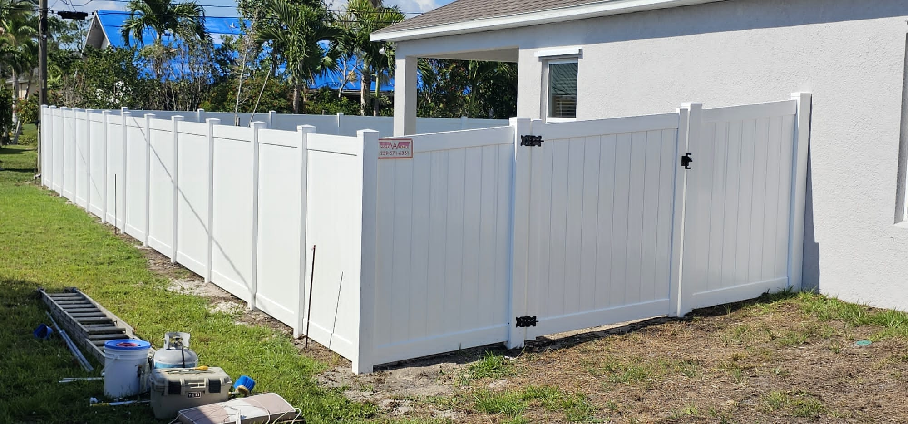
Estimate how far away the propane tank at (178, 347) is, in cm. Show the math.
Edge pixels: (152, 356), (198, 356)
Physical size ≈ 29.6 cm
Apparent size = 198 − 152 = 46 px
Focal length ≈ 870 px
Distance = focal length × physical size / apparent size = 870 × 29.6 / 46 = 559.8 cm
